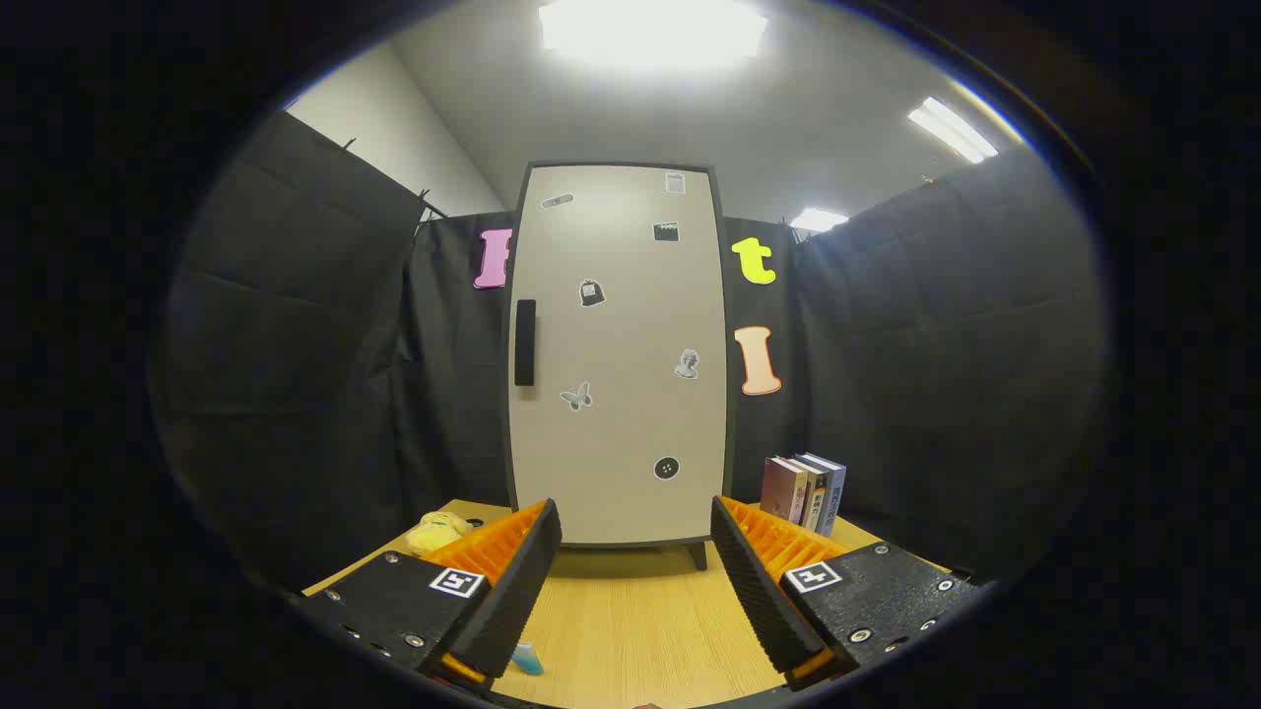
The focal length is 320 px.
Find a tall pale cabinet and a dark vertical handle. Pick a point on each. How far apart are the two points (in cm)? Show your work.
Tall pale cabinet: pixel (619, 354), depth ≈ 47.8 cm
Dark vertical handle: pixel (525, 343), depth ≈ 45.4 cm
Gap in the image plane ≈ 13.9 cm
Depth gap = 47.8 − 45.4 = 2.4 cm
Distance = √(gap in the image plane² + depth gap²) = √(13.9² + 2.4²) = 14.1 cm
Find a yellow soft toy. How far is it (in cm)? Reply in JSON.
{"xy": [436, 532], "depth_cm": 50.1}
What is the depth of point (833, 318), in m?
1.079
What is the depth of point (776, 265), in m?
1.284
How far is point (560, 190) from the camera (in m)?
0.481
